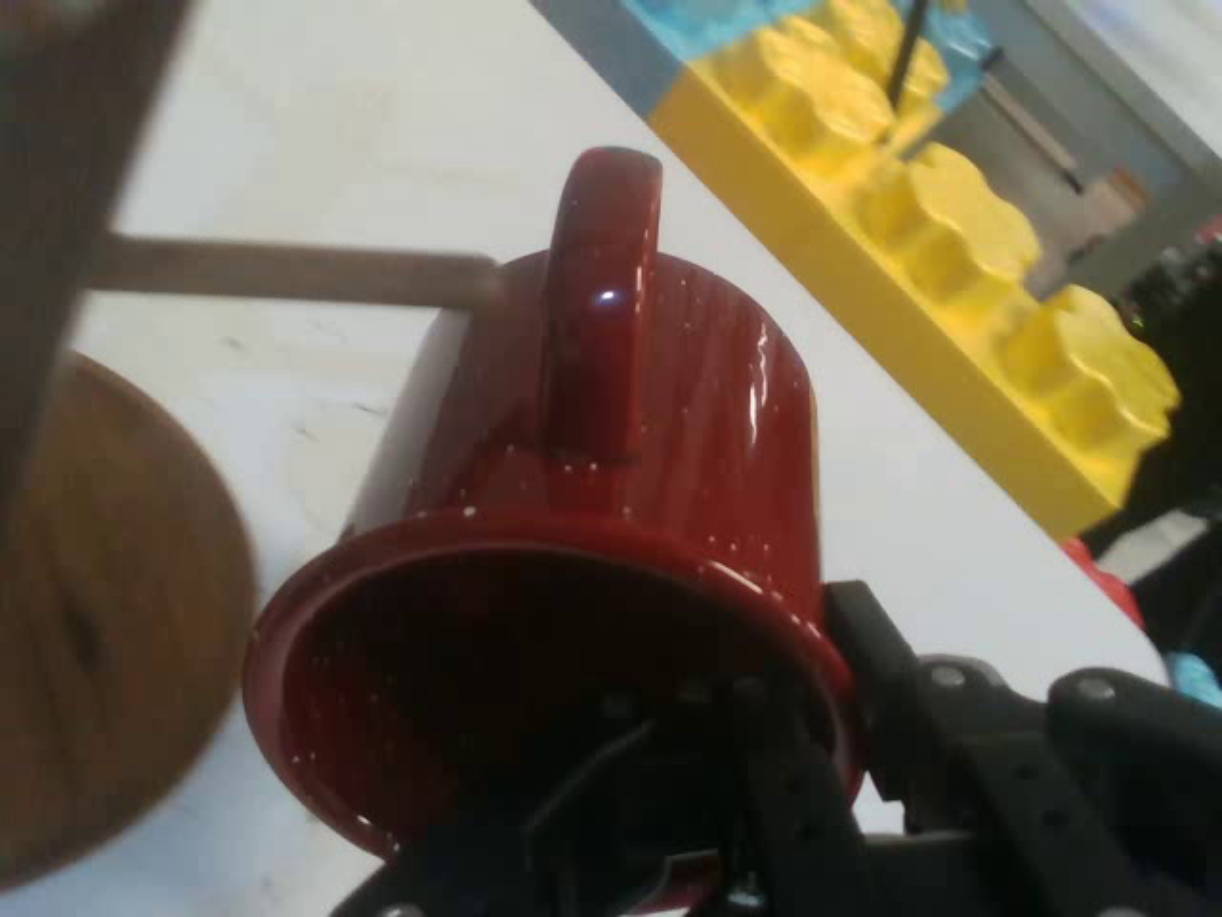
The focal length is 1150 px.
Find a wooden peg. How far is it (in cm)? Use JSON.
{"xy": [285, 272], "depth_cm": 19.1}
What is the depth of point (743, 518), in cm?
15.3
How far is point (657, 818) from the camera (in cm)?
13.6
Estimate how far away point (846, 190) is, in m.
0.891
